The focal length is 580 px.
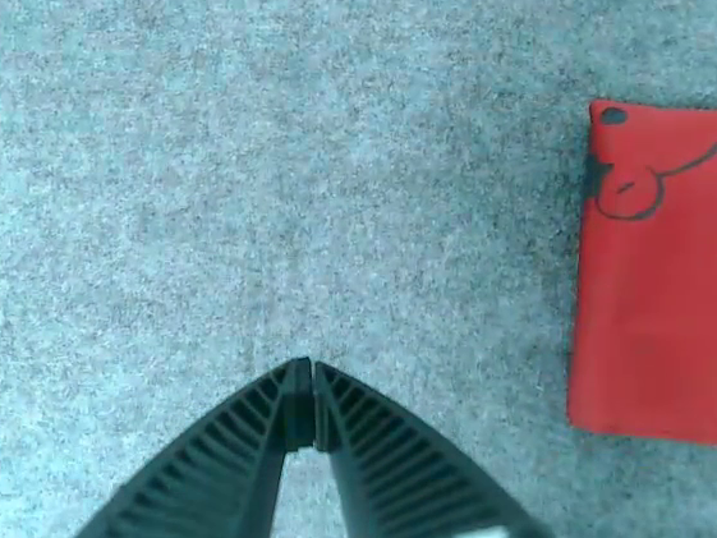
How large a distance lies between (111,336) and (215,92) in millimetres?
131

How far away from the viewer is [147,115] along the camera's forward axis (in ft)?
0.935

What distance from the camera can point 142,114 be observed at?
0.285m

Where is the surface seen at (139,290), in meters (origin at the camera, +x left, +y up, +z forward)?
(0.108, -0.011, 0.283)

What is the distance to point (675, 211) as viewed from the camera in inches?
10.03

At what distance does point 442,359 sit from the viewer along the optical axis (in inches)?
10.92

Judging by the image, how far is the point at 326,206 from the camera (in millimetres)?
281

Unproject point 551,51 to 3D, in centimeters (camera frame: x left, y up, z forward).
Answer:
(-9.2, 10.3, 27.9)

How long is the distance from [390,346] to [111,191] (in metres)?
0.158

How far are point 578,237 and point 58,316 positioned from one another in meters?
0.256

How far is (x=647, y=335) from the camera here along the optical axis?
0.847ft

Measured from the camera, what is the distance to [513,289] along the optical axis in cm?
27.7

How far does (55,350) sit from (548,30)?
286 mm

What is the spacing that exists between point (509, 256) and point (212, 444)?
0.206 m

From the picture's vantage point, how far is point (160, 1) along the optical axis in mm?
286

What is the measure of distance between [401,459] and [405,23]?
239 mm

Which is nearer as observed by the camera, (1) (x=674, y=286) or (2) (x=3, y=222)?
(1) (x=674, y=286)

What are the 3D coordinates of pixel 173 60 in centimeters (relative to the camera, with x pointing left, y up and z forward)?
(9.1, 10.3, 28.5)

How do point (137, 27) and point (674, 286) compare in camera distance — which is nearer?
point (674, 286)

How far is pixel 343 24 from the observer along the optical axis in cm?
28.2
